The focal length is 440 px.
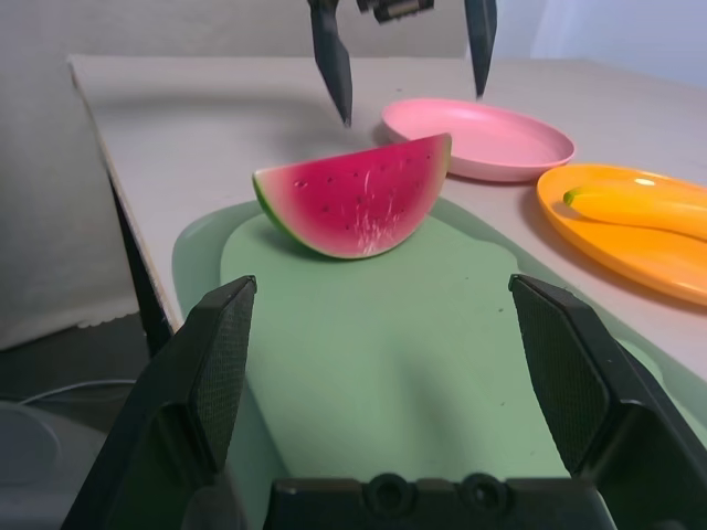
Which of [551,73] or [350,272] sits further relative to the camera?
[551,73]

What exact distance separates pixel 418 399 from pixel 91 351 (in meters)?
1.22

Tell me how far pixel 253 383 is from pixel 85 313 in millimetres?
1233

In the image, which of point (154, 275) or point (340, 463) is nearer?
point (340, 463)

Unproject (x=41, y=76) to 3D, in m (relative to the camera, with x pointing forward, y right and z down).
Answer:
(0.873, -0.621, -0.382)

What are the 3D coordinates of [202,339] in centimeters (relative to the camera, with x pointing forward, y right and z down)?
(9.2, -3.1, 1.6)

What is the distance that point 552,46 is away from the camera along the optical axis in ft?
3.67

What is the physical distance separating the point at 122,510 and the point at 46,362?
1.30 meters

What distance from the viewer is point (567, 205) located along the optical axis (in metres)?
0.34

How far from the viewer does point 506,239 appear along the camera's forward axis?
1.028 feet

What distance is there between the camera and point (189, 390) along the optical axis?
7.9cm

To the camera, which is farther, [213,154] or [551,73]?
[551,73]

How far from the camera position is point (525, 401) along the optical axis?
0.20 m

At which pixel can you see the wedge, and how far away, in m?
(359, 199), 0.261 m

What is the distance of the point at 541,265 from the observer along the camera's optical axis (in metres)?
0.29

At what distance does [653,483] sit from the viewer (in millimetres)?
72

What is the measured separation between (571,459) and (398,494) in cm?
4.8

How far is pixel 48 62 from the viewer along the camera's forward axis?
86.7cm
